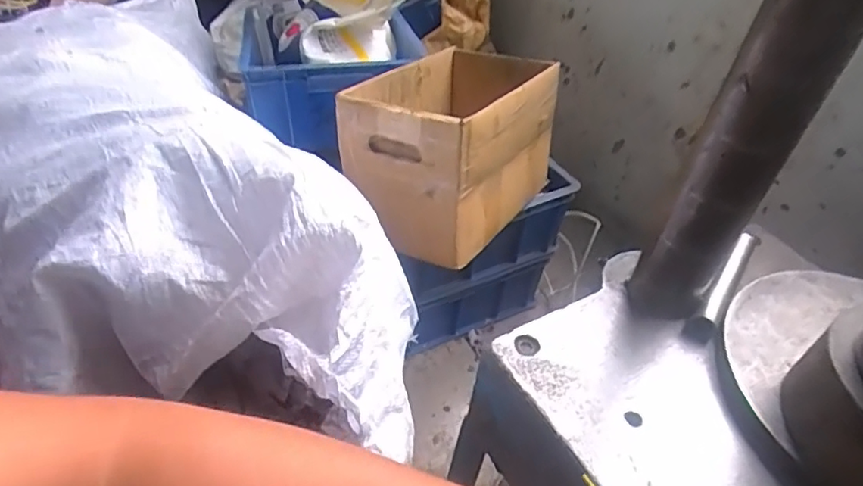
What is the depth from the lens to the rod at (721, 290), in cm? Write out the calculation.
Opposite edges: (755, 235), (690, 341)
Physical span across the line of sight ≈ 12.4 cm
Apparent span = √((755 − 690)² + (341 − 235)²) = 124 px
Focal length ≈ 570 px
Distance = focal length × physical span / apparent span = 570 × 12.4 / 124 = 57.0 cm
